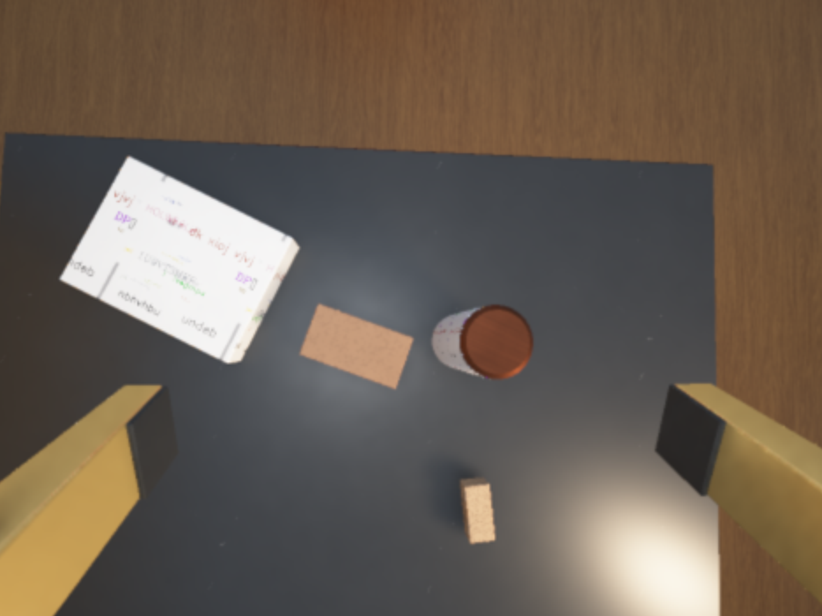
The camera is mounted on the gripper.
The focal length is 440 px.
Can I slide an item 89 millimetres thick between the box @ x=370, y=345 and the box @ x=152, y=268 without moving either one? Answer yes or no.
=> No.
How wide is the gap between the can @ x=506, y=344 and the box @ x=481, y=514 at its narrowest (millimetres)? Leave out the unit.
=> 109
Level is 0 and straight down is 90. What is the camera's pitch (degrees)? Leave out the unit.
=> 83
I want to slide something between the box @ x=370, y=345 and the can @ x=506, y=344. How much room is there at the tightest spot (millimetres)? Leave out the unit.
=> 22
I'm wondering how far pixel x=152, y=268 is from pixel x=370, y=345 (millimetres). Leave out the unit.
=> 207
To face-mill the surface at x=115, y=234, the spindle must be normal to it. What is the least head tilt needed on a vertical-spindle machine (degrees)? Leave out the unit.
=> 0
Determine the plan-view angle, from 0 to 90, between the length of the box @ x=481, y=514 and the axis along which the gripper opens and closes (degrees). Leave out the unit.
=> 85
